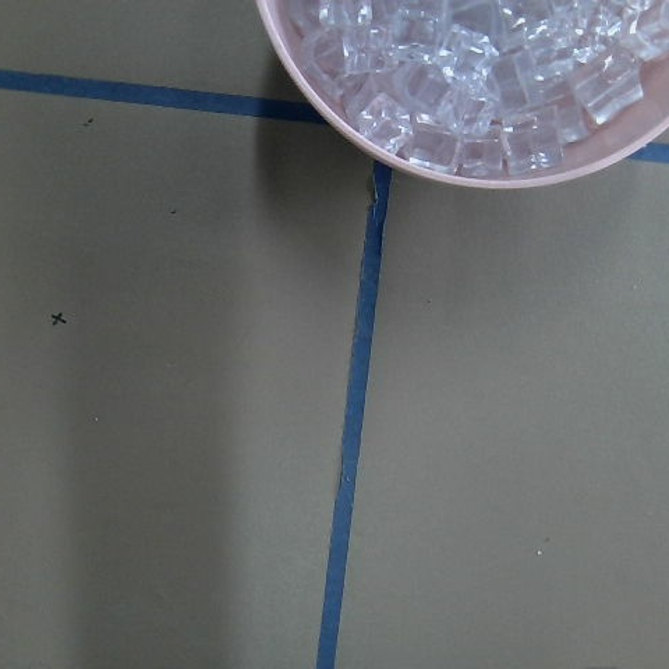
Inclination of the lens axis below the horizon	86 deg
